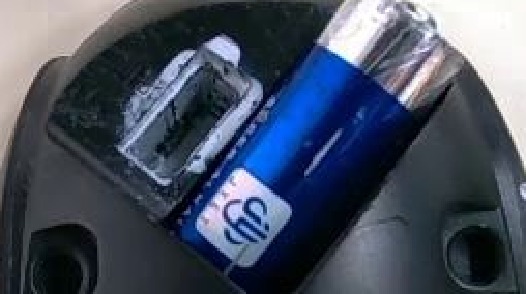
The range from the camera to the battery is 3.1 in.
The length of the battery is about 1.3 in.
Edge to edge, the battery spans 0.5 in.
